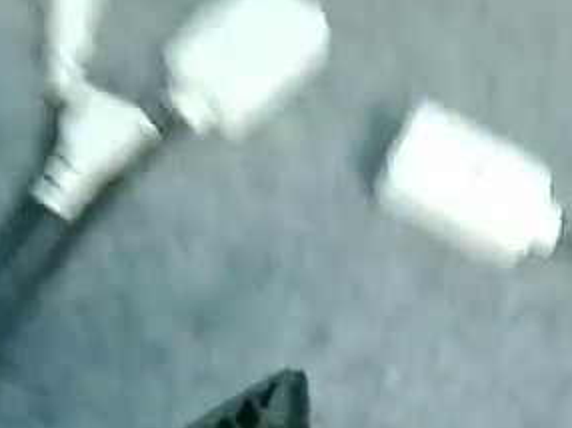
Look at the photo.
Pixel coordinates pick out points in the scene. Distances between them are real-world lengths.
Could you work out the distance between the spot at pixel (x=379, y=335) and the spot at pixel (x=187, y=397)? Tell me briefly. approx 0.057 meters
From the camera's point of view, is the spot at pixel (x=333, y=3) or the spot at pixel (x=379, y=335) farther away? Answer in a sentence. The spot at pixel (x=333, y=3) lies farther out.
Along the viewing direction, how far away is the spot at pixel (x=551, y=125)? Tell me briefly. Looks like 0.311 meters.
Along the viewing direction, how far away is the spot at pixel (x=187, y=397)? Tell me briefly. 0.247 meters, roughly.
Camera distance of the spot at pixel (x=501, y=377)? Tell me briefly. About 0.259 meters.
What's the camera depth reading for the spot at pixel (x=127, y=423)? Tell me briefly. About 0.242 meters from the camera.
Depth of the spot at pixel (x=445, y=321) from the viewer? Tell me briefly. 0.266 meters, roughly.
